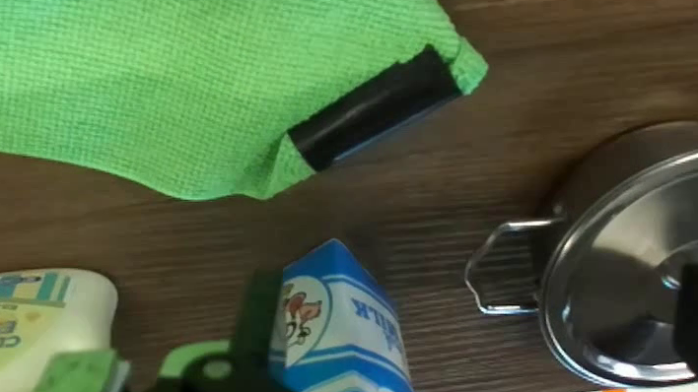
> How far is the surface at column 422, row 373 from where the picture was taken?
In this image, the depth of the surface at column 422, row 373 is roughly 0.302 meters.
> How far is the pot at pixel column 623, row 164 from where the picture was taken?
In this image, the depth of the pot at pixel column 623, row 164 is roughly 0.229 meters.
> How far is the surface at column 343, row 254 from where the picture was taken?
In this image, the depth of the surface at column 343, row 254 is roughly 0.253 meters.
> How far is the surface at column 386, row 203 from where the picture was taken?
In this image, the depth of the surface at column 386, row 203 is roughly 0.254 meters.
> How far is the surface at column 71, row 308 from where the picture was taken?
In this image, the depth of the surface at column 71, row 308 is roughly 0.241 meters.
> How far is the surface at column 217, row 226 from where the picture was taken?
In this image, the depth of the surface at column 217, row 226 is roughly 0.257 meters.
